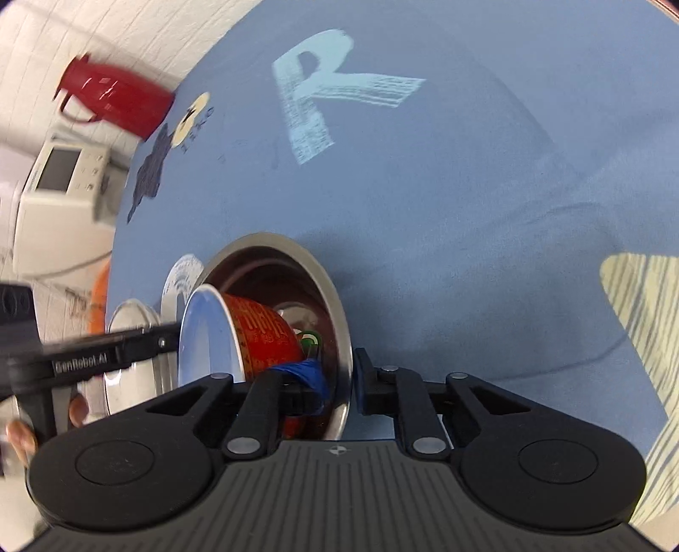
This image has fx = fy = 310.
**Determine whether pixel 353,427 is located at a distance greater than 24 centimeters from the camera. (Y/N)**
N

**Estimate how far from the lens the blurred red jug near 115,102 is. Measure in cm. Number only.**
48.9

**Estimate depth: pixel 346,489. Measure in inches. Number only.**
1.8

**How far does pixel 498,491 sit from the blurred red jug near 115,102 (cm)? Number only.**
81.1

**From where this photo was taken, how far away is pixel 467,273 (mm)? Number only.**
147

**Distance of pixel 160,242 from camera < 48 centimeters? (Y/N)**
Y

